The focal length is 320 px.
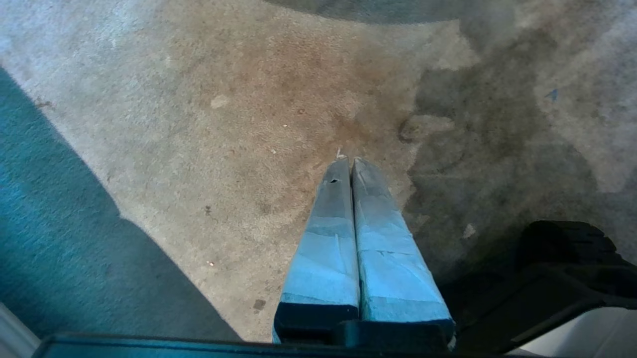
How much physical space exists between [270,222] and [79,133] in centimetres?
32.2

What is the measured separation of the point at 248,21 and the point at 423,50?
247mm

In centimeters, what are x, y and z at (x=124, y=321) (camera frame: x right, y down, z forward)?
(-34.1, 24.1, 56.4)

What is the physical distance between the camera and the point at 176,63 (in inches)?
18.18

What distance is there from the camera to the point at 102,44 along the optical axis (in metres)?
0.459

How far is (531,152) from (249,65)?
17.02 inches

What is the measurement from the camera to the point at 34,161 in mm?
503

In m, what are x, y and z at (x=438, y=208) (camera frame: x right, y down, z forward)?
(0.186, 0.037, 0.499)

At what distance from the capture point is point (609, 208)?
0.491m

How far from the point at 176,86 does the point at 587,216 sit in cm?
65.4

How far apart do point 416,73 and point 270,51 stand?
20.8 cm

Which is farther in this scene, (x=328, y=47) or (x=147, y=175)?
(x=147, y=175)

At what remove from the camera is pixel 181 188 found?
50.5 cm

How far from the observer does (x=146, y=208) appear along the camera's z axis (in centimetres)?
51.4

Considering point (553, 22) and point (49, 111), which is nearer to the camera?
point (553, 22)

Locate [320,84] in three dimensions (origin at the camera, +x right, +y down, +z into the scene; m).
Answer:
(0.002, -0.143, 0.462)

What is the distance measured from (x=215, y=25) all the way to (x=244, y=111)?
12.3cm

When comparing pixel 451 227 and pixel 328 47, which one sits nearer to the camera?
pixel 328 47

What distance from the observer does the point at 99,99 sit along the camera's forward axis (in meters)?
0.477

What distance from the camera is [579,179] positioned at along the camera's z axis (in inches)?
18.98

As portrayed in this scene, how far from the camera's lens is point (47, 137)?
0.493 metres
